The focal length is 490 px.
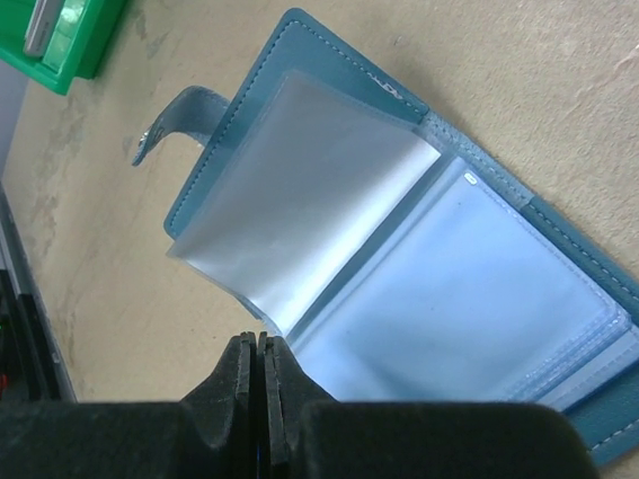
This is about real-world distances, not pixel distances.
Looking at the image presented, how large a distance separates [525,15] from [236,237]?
0.114m

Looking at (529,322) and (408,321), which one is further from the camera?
(408,321)

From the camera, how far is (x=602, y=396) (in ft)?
0.407

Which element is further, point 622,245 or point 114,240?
point 114,240

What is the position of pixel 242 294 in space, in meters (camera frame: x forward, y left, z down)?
(0.183, 0.029, 0.021)

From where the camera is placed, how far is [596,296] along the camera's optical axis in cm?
12.4

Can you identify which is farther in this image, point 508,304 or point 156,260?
point 156,260

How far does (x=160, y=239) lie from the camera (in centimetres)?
28.4

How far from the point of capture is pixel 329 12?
0.210 m

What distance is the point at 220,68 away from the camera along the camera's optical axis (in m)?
0.265

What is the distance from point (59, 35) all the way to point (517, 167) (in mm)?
356

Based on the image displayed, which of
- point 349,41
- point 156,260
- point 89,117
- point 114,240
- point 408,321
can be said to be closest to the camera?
point 408,321

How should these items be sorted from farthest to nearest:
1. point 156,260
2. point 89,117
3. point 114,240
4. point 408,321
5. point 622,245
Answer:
1. point 89,117
2. point 114,240
3. point 156,260
4. point 408,321
5. point 622,245

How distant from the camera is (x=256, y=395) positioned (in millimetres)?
91

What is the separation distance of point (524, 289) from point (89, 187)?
34.3 cm

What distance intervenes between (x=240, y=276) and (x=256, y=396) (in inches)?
3.58

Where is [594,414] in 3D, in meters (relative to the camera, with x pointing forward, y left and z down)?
(0.125, -0.065, 0.042)

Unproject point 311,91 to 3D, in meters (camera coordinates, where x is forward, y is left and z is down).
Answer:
(0.151, 0.003, -0.045)

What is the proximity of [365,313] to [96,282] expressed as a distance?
0.253m

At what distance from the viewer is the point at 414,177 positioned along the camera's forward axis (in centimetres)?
15.8

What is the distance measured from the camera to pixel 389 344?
15.5 centimetres

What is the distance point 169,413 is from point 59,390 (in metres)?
0.396

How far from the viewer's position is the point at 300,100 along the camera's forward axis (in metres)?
0.151
